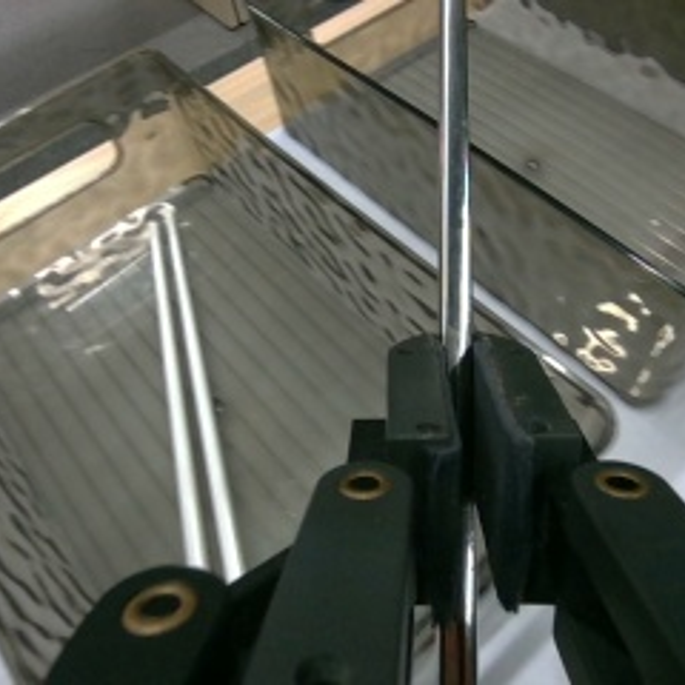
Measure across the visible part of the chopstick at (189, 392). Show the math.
Physical size: about 1.9 cm
Edge pixels: (166, 397), (210, 389)
Size in pixels = sqrt((210 - 166)^2 + (397 - 389)^2) = 45 px
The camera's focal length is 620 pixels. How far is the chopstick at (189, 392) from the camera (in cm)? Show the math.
Depth = focal length * physical size / size in pixels = 620 * 1.9 / 45 = 26.2 cm
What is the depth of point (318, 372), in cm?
26.7
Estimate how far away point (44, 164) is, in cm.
27.8
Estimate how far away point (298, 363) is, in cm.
27.0
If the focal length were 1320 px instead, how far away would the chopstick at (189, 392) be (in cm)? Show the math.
Depth = focal length * physical size / size in pixels = 1320 * 1.9 / 45 = 55.7 cm
